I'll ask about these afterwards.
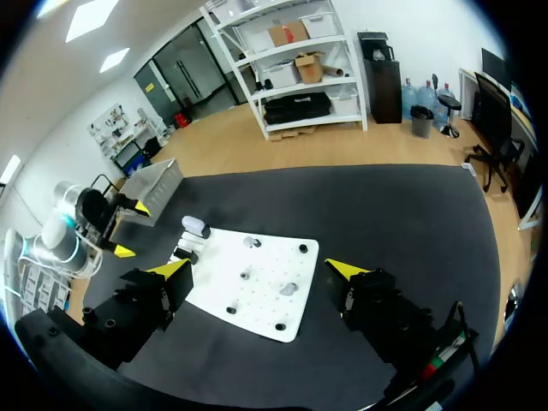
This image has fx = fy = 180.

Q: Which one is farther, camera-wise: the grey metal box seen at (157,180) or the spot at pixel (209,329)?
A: the grey metal box seen at (157,180)
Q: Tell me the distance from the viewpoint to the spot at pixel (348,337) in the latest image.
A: 16.1 cm
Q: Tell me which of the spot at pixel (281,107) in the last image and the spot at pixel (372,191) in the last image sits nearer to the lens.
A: the spot at pixel (372,191) in the last image
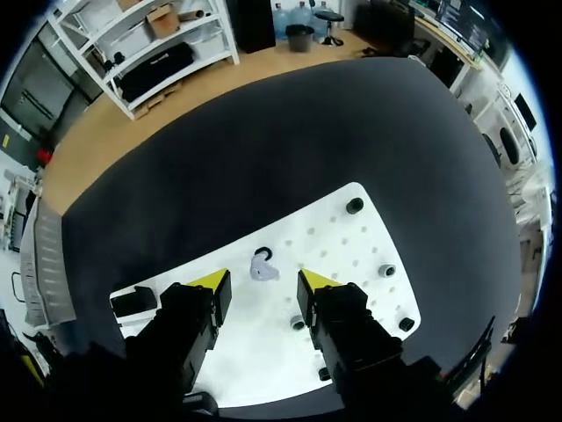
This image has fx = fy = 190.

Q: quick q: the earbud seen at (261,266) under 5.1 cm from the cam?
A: no
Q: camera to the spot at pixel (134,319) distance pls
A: 12.9 cm
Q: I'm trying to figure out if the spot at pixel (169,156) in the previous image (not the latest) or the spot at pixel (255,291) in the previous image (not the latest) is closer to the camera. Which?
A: the spot at pixel (255,291) in the previous image (not the latest)
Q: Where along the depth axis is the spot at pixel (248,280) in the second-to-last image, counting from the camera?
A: 26.5 cm
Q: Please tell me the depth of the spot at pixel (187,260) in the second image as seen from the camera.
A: 15.1 cm
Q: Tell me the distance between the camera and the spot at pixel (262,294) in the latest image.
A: 13.2 cm
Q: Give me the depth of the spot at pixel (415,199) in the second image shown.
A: 14.5 cm
